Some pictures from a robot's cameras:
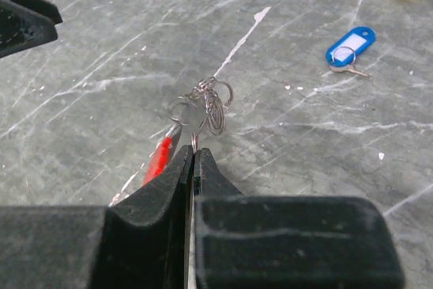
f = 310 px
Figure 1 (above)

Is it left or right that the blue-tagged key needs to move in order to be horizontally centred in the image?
left
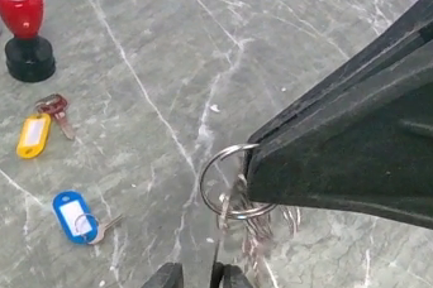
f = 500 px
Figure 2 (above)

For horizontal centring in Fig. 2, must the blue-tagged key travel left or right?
right
